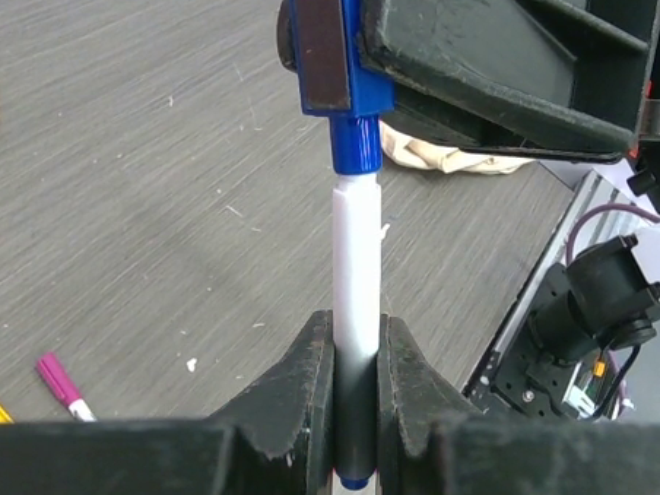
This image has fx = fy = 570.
Tell me how far into the scene the surface at x=260, y=63 sits, measured from the camera. A rough figure will do.

65cm

Tell me how far into the scene the surface at x=453, y=165 sits, measured from the camera. A rough figure will do.

64cm

Tell me how far into the scene the surface at x=225, y=256 sits, measured from the camera. A rough figure will do.

50cm

Tell me how far into the scene the surface at x=634, y=276 sits, measured from the camera. A rough figure will do.

46cm

Tell me how far into the scene the surface at x=47, y=100 sits, measured from the camera. A rough figure will do.

52cm

